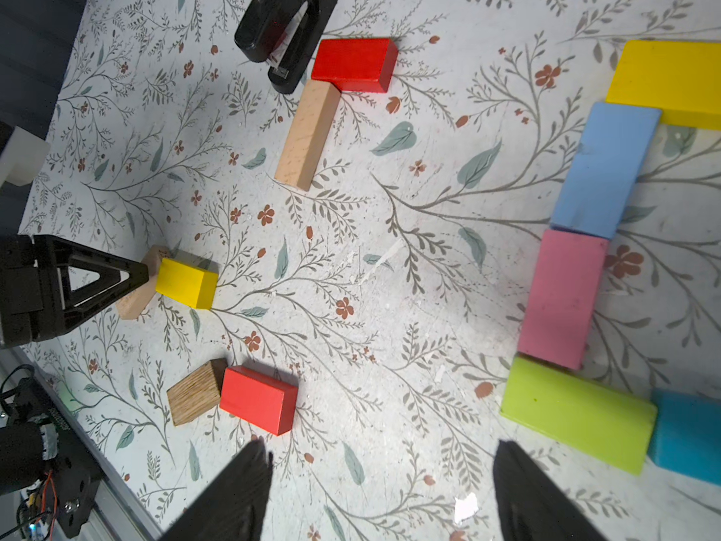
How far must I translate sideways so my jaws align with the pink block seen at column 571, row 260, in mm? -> 91 mm to the right
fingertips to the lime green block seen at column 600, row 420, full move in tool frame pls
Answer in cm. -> 9.8 cm to the right, then 3.7 cm down, then 4.5 cm forward
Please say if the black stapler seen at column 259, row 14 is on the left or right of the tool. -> Left
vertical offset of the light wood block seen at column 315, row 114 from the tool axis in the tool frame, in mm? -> 75 mm up
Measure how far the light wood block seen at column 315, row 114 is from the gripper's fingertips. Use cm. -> 22.3 cm
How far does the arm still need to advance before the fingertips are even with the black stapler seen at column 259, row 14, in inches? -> 8.8 in
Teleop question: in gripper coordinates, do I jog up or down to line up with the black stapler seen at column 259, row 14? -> Up
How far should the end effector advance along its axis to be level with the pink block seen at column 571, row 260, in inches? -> 3.4 in
